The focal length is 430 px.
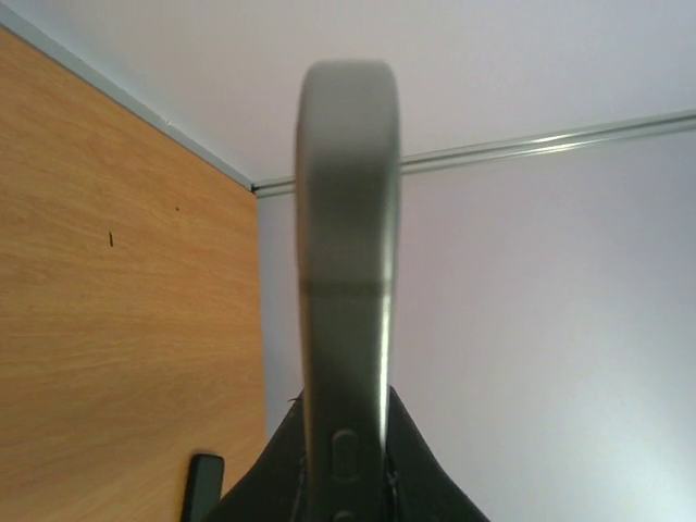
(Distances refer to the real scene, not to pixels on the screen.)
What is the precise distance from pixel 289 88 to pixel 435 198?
0.386 metres

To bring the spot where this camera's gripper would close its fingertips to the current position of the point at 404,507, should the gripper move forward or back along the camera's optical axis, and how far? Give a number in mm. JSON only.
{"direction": "back", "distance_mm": 43}

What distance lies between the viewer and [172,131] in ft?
2.088

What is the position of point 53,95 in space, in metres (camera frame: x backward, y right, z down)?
(-0.430, -0.297, -0.166)

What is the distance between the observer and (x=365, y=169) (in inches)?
1.73

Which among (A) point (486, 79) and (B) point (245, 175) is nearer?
(A) point (486, 79)

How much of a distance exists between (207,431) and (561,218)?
70.3cm

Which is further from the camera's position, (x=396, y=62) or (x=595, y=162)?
(x=595, y=162)

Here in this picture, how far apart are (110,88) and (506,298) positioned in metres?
0.704

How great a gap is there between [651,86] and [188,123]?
2.303ft

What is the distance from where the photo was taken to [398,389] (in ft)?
2.643

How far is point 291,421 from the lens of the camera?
0.074 meters

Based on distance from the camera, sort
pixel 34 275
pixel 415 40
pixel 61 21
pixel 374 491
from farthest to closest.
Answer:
1. pixel 415 40
2. pixel 61 21
3. pixel 34 275
4. pixel 374 491

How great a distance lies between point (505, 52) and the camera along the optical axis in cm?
52.7

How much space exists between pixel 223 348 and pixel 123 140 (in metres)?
0.348

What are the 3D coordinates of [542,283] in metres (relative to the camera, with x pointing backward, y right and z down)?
(-0.774, 0.361, 0.046)

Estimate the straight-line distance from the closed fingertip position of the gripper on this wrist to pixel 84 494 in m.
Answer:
0.451

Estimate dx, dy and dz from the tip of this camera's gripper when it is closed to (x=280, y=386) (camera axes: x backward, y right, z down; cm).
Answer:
(-74.8, -12.9, 22.1)

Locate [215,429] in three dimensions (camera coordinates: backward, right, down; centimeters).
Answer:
(-64.2, -19.5, 25.9)

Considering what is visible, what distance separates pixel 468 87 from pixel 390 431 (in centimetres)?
62.1

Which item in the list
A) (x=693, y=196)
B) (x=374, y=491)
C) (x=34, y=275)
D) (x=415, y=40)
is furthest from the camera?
(x=693, y=196)

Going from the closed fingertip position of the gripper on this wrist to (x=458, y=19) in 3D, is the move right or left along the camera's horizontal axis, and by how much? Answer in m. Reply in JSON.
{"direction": "right", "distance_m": 0.124}

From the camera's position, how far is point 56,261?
0.411 meters

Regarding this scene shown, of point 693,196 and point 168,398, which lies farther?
point 693,196

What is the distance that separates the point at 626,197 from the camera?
29.79 inches

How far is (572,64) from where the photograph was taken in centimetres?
56.2

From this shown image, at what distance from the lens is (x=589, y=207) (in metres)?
0.770
